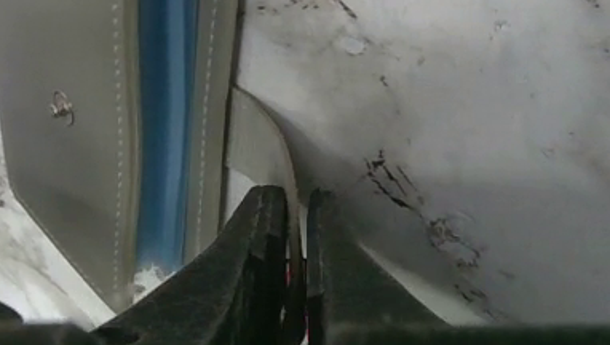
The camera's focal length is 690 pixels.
What's the depth of the spot at (337, 190) in this frame (metres)?
Answer:
It's roughly 0.150 metres from the lens.
Could you estimate how far the spot at (63, 262) is from the camera (metres)?
Answer:
Somewhere near 0.253 metres.
quick check: the spot at (42, 72) or the spot at (320, 251) closer to cam?
Answer:
It looks like the spot at (320, 251) is nearer.
What's the depth of the spot at (382, 87) in this frame (metres)?
Answer:
0.130 metres from the camera.
Okay, the spot at (168, 71) versus the spot at (90, 241): which one's closer to the camera?
Answer:
The spot at (168, 71) is in front.
